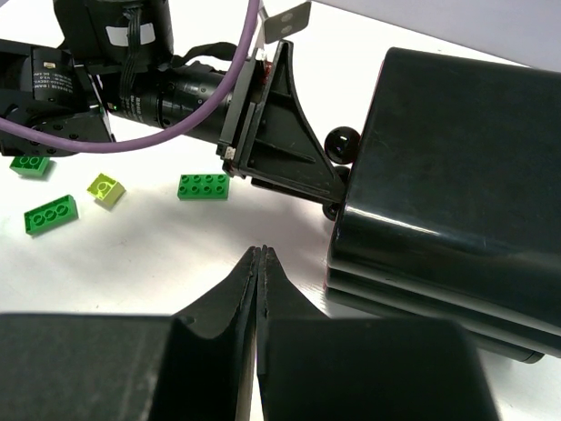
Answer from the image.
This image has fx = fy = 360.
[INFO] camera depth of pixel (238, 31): 58 centimetres
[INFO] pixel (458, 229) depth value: 22 centimetres
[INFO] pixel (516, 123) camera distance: 24 centimetres
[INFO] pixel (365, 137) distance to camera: 25 centimetres
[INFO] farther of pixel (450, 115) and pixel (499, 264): Pixel (450, 115)
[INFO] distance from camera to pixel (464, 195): 23 centimetres
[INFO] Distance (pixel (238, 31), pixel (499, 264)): 53 centimetres
